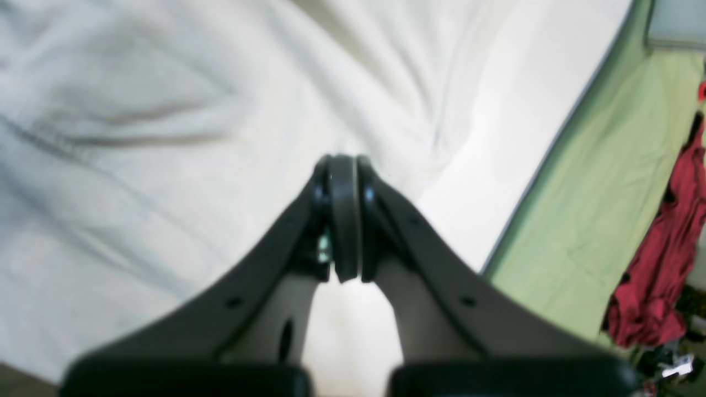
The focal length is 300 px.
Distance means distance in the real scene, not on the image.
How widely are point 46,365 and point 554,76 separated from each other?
14.94 inches

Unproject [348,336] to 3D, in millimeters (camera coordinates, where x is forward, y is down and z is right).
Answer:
(217, 99, -4)

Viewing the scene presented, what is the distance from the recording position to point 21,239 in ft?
0.375

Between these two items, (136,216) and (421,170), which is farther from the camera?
(421,170)

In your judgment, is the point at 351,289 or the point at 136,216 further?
the point at 351,289

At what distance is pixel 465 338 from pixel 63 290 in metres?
0.161

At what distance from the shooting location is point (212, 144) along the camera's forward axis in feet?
0.459

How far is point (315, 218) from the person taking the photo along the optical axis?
92 mm

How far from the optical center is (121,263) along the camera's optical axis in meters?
0.134

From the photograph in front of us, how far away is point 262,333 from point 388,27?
0.169m

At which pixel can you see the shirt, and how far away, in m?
[138,138], 0.125 m

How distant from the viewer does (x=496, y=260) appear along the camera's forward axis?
0.928 ft

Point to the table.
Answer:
(496, 138)

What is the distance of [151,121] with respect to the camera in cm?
12.6

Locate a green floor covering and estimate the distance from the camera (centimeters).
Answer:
(607, 192), 36.4 centimeters

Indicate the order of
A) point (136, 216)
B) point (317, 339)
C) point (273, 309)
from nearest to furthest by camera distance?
point (273, 309), point (136, 216), point (317, 339)

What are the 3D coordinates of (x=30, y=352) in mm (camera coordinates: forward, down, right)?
(125, 65, -137)

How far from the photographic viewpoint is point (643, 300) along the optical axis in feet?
1.913

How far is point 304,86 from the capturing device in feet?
0.507

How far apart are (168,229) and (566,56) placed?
32.8 centimetres

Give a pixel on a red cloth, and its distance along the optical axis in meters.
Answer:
(662, 248), 0.555 meters
